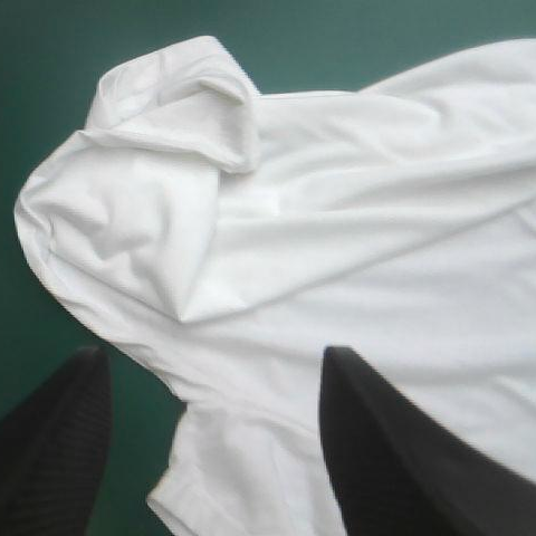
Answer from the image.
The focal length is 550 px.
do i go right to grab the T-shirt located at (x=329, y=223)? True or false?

true

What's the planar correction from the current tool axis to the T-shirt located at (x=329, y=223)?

0.080 metres right and 0.050 metres down

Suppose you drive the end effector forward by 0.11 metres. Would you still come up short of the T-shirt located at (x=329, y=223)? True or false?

true

